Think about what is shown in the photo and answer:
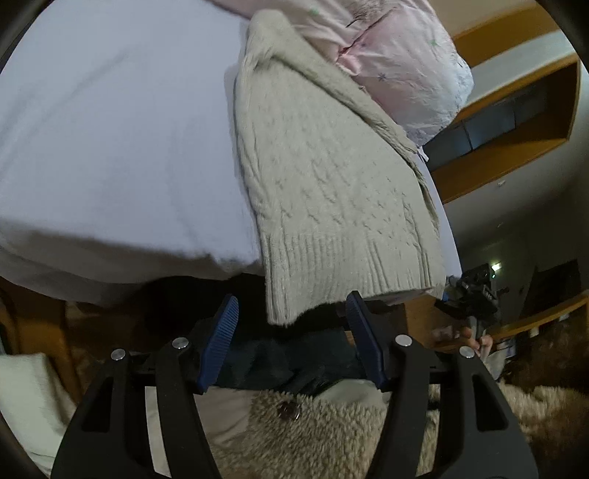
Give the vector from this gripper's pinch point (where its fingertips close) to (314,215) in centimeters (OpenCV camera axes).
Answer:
(1.7, -5.5, 4.3)

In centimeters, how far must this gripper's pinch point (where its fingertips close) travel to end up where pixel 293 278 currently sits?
1.6

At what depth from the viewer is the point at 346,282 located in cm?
17.8

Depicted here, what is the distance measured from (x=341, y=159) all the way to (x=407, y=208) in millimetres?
166

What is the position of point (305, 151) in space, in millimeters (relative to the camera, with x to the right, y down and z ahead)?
(11, -82, 197)

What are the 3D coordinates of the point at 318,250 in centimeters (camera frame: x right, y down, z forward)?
(1.8, 0.6, 16.4)

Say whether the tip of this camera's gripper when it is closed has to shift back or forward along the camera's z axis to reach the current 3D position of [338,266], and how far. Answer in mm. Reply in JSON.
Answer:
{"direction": "forward", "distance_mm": 44}

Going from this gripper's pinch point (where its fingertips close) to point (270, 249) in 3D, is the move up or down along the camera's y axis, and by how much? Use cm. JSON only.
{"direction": "up", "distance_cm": 3.0}

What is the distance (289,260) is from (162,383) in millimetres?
104

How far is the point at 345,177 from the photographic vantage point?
230 mm

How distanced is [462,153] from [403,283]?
2084mm

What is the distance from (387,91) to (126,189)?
575mm

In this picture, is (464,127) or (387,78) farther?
(464,127)

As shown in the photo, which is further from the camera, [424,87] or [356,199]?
[424,87]

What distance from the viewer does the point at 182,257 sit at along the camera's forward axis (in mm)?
103

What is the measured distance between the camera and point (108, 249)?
0.080 metres

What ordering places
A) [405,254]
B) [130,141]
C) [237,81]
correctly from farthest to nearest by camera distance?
[405,254] → [237,81] → [130,141]

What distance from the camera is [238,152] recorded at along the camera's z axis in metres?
0.148

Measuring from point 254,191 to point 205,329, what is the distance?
0.090 meters

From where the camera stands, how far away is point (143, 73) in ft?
0.364

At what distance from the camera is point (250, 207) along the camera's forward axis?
139mm

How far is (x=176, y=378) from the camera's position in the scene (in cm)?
5.5

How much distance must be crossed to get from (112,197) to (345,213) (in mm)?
183

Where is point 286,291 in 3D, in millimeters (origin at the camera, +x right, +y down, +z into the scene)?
(-4, 30, 135)

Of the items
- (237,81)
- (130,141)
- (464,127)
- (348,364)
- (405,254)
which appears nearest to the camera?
(130,141)

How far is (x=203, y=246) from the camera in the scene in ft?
0.362

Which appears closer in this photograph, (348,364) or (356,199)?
(356,199)
